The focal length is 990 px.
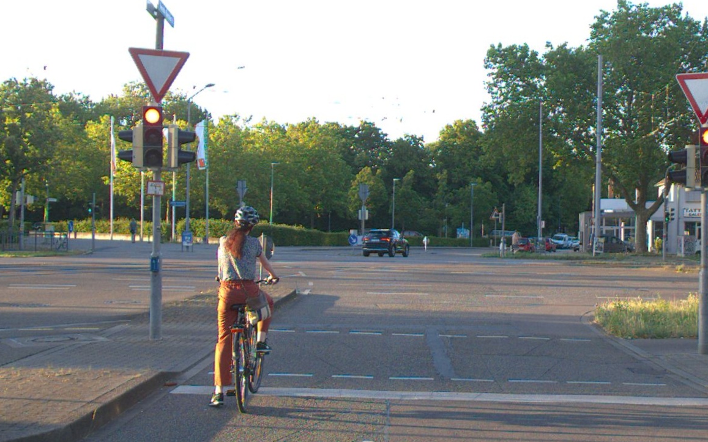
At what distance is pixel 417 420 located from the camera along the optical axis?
861cm

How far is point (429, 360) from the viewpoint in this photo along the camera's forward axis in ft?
41.9

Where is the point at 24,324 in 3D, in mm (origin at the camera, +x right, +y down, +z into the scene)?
(-5480, 1659, 17093)

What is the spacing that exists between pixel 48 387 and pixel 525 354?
676 centimetres

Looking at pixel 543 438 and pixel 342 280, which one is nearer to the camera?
pixel 543 438

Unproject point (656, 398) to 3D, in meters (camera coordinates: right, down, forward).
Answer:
(3.11, 1.74, 9.89)

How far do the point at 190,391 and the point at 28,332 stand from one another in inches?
255

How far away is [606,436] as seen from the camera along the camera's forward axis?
25.6 ft

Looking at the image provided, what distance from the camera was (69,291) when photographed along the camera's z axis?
24238mm

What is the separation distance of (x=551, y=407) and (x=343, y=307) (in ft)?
38.2

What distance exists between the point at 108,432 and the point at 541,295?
1854 centimetres

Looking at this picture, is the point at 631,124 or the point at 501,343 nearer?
the point at 501,343

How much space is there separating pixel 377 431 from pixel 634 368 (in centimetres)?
577

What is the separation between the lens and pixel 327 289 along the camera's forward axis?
1031 inches

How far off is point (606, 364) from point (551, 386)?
2.41 meters

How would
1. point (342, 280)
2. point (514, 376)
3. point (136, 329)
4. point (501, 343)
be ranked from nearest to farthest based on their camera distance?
point (514, 376) → point (501, 343) → point (136, 329) → point (342, 280)

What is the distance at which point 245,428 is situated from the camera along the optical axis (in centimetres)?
818

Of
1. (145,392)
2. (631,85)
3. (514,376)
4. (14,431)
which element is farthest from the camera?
(631,85)

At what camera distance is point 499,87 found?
2683 inches

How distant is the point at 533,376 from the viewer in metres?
11.4

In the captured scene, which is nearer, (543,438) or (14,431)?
(14,431)

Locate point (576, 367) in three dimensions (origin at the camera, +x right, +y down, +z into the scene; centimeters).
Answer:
(282, 178, 1235)

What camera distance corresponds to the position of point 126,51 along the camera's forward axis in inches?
556
